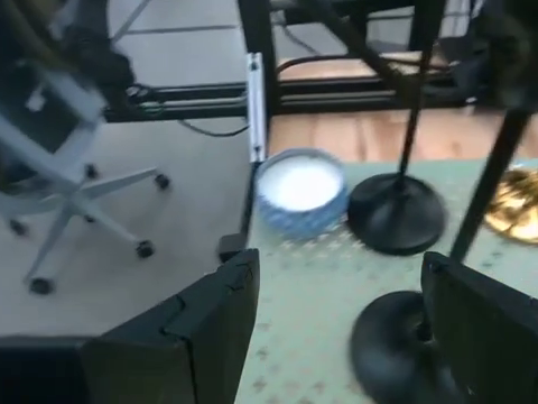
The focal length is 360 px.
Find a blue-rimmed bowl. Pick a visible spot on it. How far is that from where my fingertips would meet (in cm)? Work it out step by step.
Where the fingertips would meet: at (343, 265), depth ≈ 10.9 cm
Blue-rimmed bowl: at (300, 184), depth ≈ 23.5 cm
Forward = object depth − fingertip depth = 23.5 − 10.9 = 12.6 cm
Right of the fingertips ≈ -1.5 cm
Down from the fingertips ≈ -3.1 cm
Distance = √(forward² + right² + down²) = √(12.6² + (-1.5)² + (-3.1)²) = 13.1 cm
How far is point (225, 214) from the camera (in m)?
1.54
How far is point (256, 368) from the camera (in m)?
0.19
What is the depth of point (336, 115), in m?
0.58
